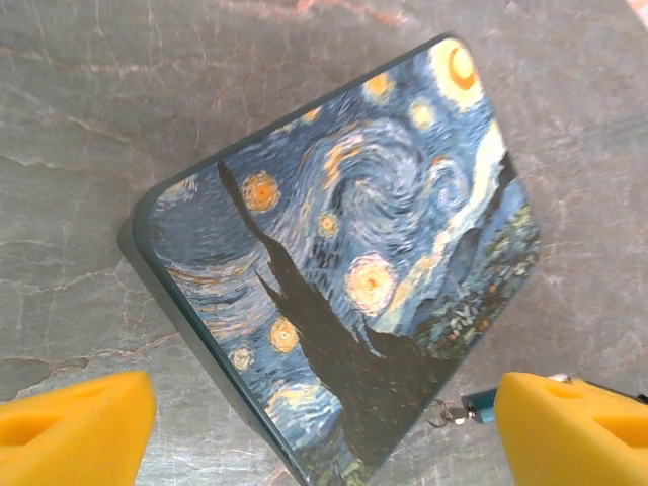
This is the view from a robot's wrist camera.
Let me know the depth of the surface at <143, 171>. Give it in inches. Use a full sentence.
Answer: The camera's distance to the surface at <143, 171> comes out to 7.1 inches.
Let me know the depth of the surface at <564, 281>. Give it in inches. Use a full sentence.
Answer: The surface at <564, 281> lies at roughly 14.6 inches from the camera.
Which one is farther, camera-wise: the surface at <85, 393> or the surface at <60, 221>? Use a full sentence.
Answer: Comparing how far the surface at <85, 393> and the surface at <60, 221> are from the camera, the farther is the surface at <60, 221>.
Where along the depth axis is the surface at <31, 87>, counting from the camera? Give it in inches. Use a full sentence.
Answer: The camera's distance to the surface at <31, 87> comes out to 6.3 inches.
Quick one: how much further out is the surface at <627, 176> than the surface at <267, 47>? Give it in inches. Use a full sentence.
Answer: Measured from the camera, the surface at <627, 176> sits behind the surface at <267, 47> by 9.4 inches.
